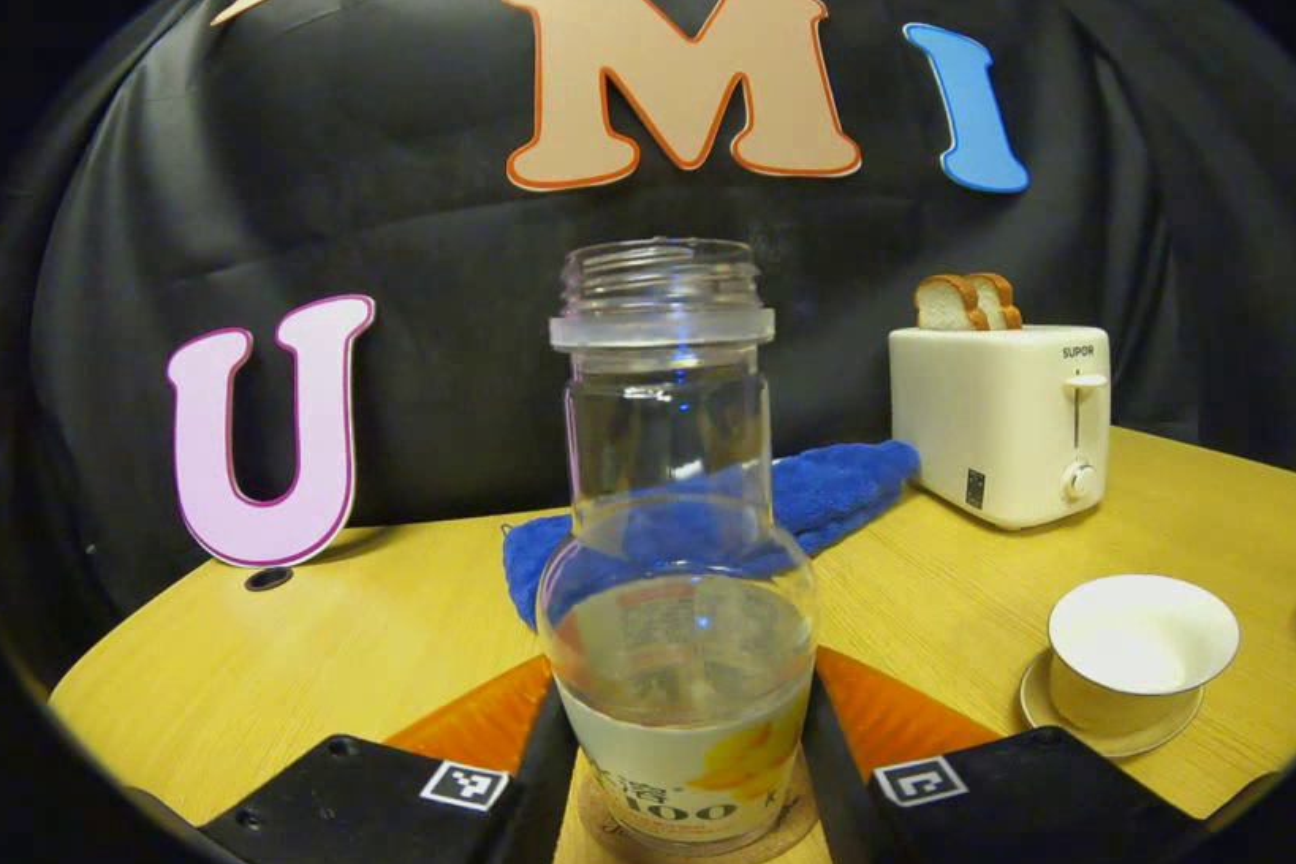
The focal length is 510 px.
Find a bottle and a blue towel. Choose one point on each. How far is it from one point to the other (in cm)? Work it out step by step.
Bottle: pixel (673, 591), depth ≈ 8.1 cm
Blue towel: pixel (836, 483), depth ≈ 39.1 cm
Difference in the image plane ≈ 12.2 cm
Depth difference = 39.1 - 8.1 = 31.0 cm
Straight-line distance = √(difference in the image plane² + depth difference²) = √(12.2² + 31.0²) = 33.3 cm
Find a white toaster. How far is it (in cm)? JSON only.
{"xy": [997, 393], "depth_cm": 30.9}
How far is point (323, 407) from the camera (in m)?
0.393
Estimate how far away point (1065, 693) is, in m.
0.116
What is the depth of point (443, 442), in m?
0.462
